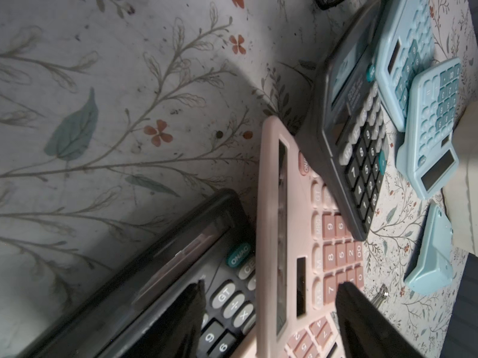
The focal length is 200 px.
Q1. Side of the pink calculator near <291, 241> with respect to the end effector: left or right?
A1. Right

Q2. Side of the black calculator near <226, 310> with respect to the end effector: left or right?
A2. Left

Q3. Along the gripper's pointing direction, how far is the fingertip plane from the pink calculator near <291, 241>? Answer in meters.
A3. Approximately 0.028m

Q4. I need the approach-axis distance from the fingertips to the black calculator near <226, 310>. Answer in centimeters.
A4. Approximately 1.9cm

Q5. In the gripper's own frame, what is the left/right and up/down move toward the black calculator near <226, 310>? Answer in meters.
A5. Left 0.027m, down 0.044m

